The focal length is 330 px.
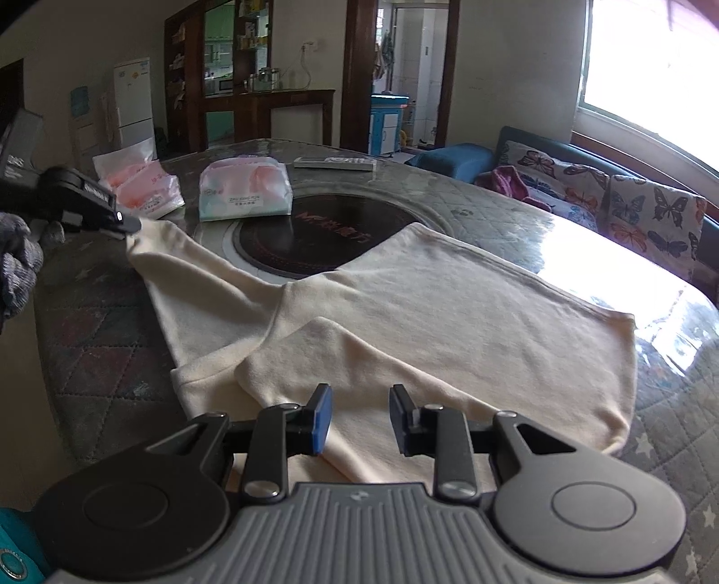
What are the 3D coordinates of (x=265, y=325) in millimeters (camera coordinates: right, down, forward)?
(-69, 10, 238)

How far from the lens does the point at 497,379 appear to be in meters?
0.21

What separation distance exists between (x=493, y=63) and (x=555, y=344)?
2047 millimetres

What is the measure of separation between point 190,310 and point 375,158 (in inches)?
23.22

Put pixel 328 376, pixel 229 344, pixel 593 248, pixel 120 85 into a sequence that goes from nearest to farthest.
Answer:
pixel 328 376 → pixel 229 344 → pixel 593 248 → pixel 120 85

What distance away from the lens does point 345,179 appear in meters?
0.55

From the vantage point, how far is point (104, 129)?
2741 mm

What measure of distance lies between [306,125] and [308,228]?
249.2 centimetres

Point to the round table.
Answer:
(515, 206)

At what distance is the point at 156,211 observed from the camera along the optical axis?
1.300 ft

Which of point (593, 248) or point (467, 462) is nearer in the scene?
point (467, 462)

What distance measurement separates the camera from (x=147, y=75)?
262.8 cm

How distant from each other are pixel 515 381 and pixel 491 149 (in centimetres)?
197.9

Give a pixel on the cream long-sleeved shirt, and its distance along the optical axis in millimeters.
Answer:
[449,314], 264 millimeters

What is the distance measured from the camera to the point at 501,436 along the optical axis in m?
0.08

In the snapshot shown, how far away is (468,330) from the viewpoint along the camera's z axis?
25.1cm

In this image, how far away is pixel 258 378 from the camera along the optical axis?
0.19 metres

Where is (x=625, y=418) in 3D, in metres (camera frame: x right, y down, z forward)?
(0.194, 0.077, 0.177)

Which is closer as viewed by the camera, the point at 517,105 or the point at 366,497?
the point at 366,497
